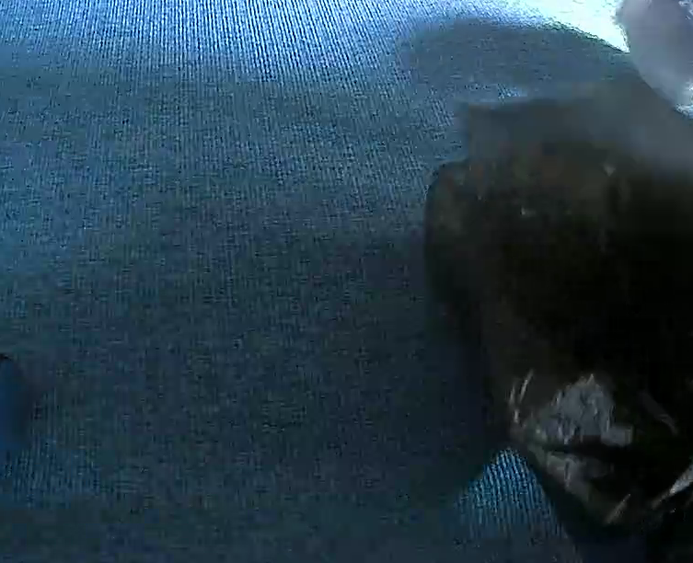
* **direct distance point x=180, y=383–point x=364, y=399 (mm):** 38
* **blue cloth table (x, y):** x=171, y=120
